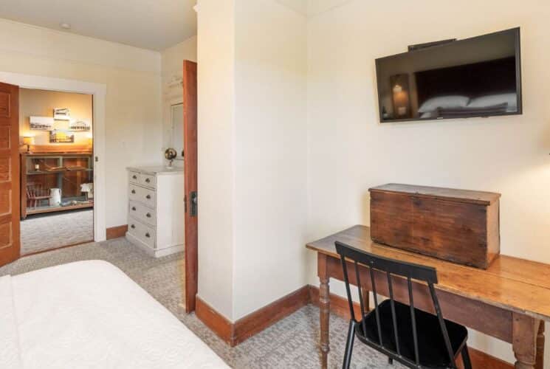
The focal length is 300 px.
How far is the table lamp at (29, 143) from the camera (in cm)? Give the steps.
Edge pixels: (29, 135), (28, 153)
Actual size ≈ 36.0 cm
Size in the image = sqrt((29 - 28)^2 + (153 - 135)^2) = 18 px
Depth = focal length * actual size / size in the image = 300 * 36.0 / 18 = 600.0 cm
